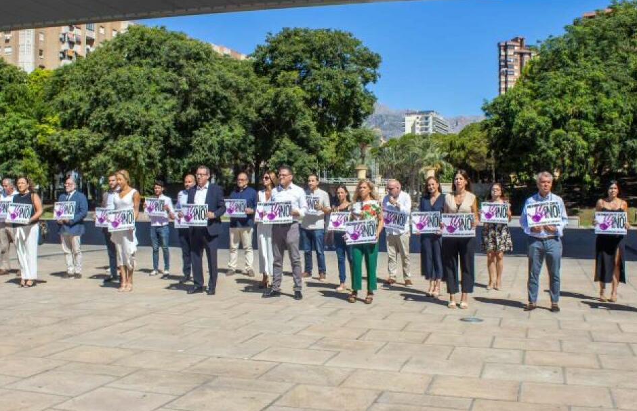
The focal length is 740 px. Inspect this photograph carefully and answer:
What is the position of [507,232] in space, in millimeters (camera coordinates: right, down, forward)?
(3154, 447, 12392)

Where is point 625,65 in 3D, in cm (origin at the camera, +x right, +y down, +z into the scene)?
(1975, -901, 4832)

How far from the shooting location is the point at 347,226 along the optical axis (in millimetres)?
10776

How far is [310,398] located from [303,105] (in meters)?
43.6

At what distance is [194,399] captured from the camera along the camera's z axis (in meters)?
5.45

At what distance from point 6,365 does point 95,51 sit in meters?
49.9

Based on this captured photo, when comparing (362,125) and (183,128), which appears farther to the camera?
(362,125)

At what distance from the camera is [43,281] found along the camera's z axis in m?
13.0

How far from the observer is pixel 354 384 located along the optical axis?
596 centimetres

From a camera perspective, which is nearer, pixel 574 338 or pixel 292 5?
pixel 574 338

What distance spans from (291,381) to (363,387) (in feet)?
1.99

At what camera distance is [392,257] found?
43.1ft

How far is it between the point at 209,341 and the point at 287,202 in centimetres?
368

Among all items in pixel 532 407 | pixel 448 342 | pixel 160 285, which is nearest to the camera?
pixel 532 407

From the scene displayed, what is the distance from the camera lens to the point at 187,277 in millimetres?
12800

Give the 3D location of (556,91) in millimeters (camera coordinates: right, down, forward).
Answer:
(14400, -6917, 45374)

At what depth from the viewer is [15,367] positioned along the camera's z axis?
6.44 metres

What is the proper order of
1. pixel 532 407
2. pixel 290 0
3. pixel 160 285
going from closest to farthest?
pixel 532 407, pixel 160 285, pixel 290 0

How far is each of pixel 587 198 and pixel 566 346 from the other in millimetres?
47111

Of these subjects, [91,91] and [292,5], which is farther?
[91,91]

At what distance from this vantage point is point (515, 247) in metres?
22.6

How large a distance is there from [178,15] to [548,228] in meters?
12.5

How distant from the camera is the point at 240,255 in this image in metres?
18.5
